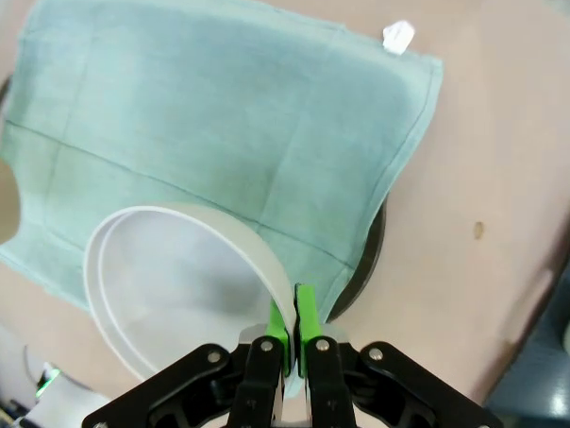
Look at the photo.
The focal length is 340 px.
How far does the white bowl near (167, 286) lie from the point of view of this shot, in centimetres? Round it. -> 17 centimetres
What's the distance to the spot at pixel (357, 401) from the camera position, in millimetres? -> 103 millimetres
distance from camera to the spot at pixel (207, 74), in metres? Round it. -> 0.26 metres
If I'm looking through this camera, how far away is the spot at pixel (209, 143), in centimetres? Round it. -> 27 centimetres
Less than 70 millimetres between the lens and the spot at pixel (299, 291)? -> No
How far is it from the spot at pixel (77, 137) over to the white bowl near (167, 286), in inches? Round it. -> 8 inches
